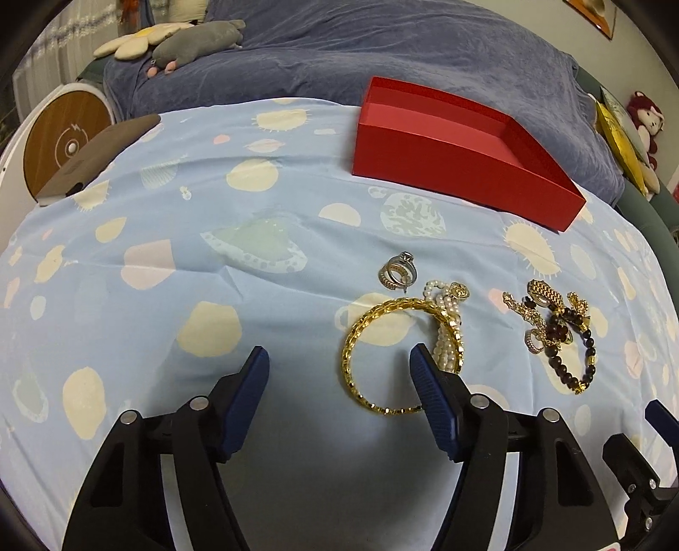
Question: Please tell me the depth of the spot at [507, 340] as seen from the camera. A rough figure will do.
Answer: 0.14 m.

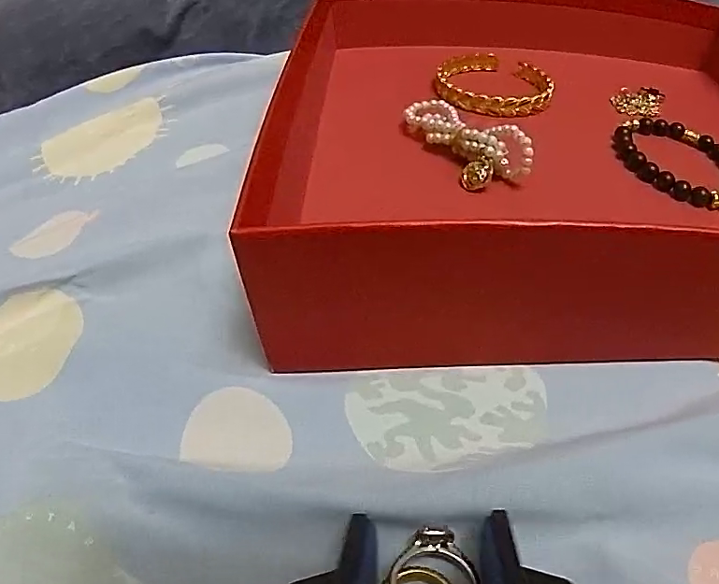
Question: Please tell me the depth of the spot at [325, 492] as seen from the camera. A rough figure will do.
Answer: 0.13 m.

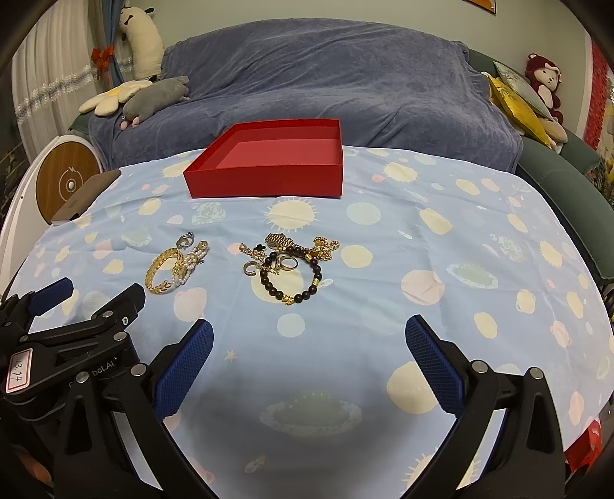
Question: Please tell me the depth of the spot at [293, 56] as seen from the camera. A rough figure will do.
Answer: 0.94 m.

